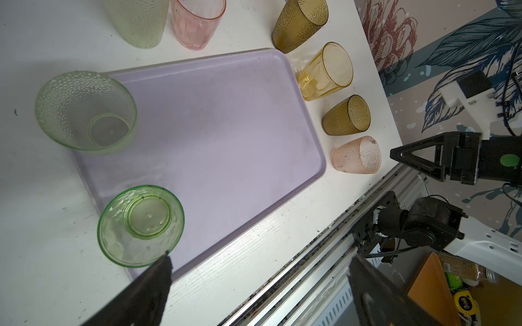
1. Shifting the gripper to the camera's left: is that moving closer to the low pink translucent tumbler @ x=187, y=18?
yes
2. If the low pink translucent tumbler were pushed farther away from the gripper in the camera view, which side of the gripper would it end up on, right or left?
left
